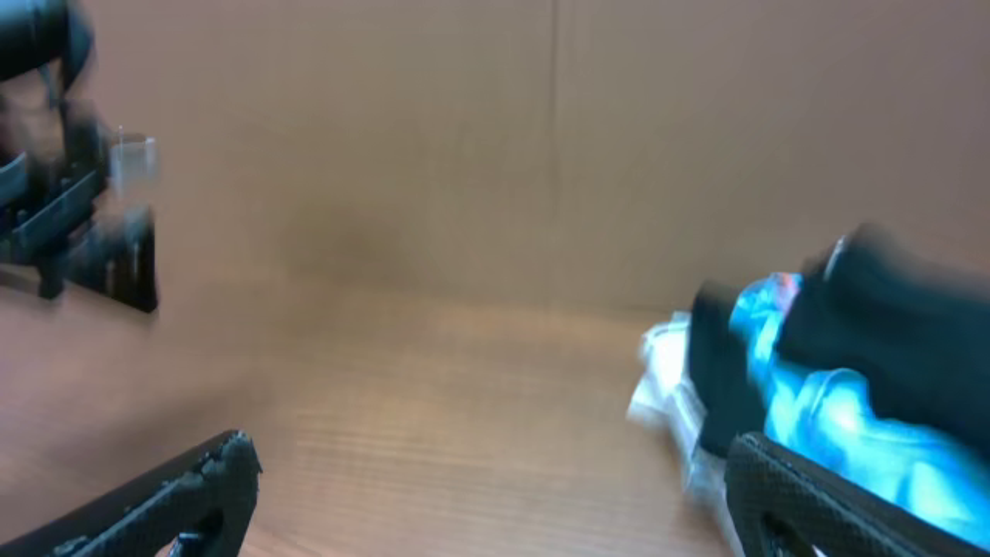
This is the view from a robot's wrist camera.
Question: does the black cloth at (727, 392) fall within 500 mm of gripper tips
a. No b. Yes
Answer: b

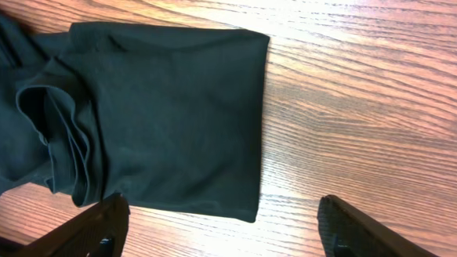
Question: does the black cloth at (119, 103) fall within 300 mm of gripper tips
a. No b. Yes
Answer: b

